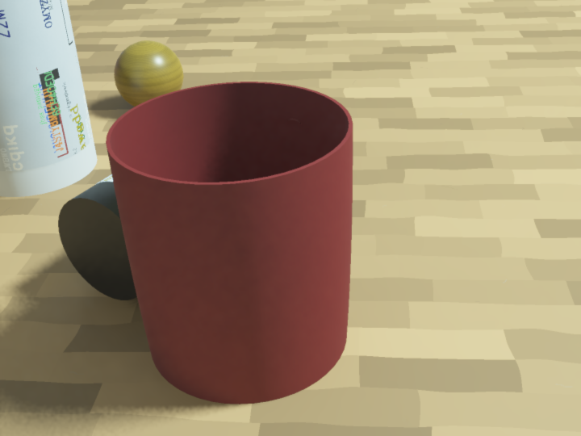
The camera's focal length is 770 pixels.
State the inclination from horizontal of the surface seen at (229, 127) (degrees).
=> roughly 90 deg
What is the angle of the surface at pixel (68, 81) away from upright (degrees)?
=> roughly 0 deg
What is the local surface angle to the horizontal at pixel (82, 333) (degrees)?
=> roughly 0 deg
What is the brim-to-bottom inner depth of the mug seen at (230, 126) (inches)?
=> roughly 3.3 in
